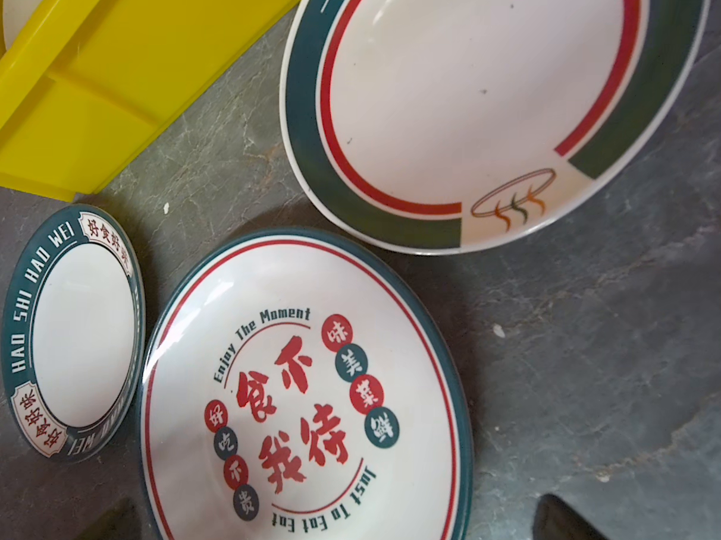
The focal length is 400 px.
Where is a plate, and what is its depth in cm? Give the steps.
Location: (486, 73)
Edge pixels: (280, 101), (672, 101)
Size in the image = 672 - 280 = 392 px
True size: about 16.9 cm
Depth = focal length * true size / size in the image = 400 * 16.9 / 392 = 17.2 cm
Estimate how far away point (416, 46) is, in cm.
20.0
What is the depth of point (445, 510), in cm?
16.2
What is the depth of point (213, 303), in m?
0.233
